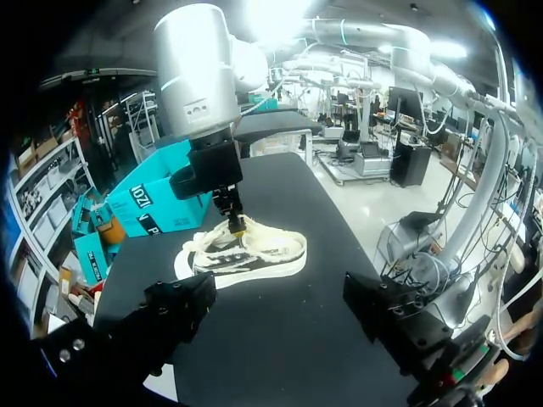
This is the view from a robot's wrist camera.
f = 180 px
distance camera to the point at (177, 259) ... 29.7 cm
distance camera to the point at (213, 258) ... 26.1 cm
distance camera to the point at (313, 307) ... 26.3 cm
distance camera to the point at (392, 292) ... 6.5 cm
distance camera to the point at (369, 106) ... 167.8 cm
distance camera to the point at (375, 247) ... 115.9 cm
